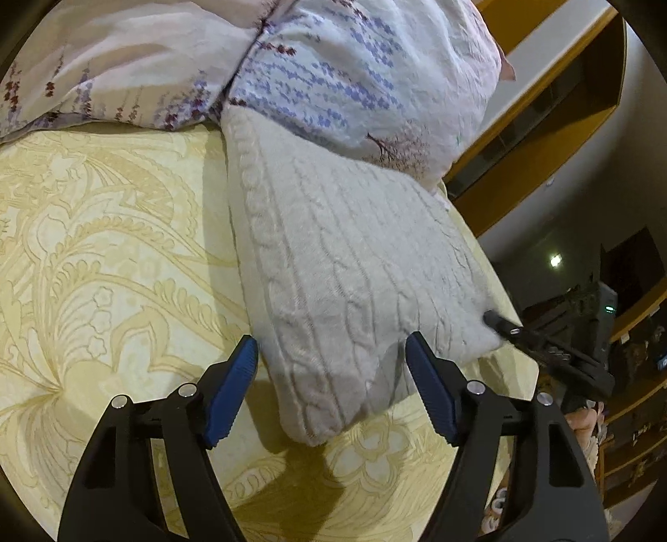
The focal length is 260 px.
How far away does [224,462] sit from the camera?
88mm

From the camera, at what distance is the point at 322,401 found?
101mm

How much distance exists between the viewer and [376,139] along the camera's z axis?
27.6cm

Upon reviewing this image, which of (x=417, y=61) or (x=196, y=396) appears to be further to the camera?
(x=417, y=61)

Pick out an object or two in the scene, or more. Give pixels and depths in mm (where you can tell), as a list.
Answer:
- knit (342,267): 134 mm
- flowered pillow (354,84): 211 mm
- yellow bed (104,250)

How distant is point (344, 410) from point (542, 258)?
11.466 feet

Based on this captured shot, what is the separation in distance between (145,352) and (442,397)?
0.129 meters

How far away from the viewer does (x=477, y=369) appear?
264 millimetres

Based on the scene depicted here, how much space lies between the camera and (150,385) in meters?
0.087

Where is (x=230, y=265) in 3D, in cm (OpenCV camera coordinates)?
(-6.5, -0.3, 15.5)

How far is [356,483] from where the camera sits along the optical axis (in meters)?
0.113

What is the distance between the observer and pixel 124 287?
0.104 m

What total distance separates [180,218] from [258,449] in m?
0.147

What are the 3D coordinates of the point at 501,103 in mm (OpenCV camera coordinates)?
(467, -466, 487)

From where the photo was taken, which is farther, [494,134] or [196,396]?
[494,134]

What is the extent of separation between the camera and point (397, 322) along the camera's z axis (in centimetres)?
13.3

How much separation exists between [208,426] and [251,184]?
136mm

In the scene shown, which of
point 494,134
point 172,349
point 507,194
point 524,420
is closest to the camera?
point 524,420
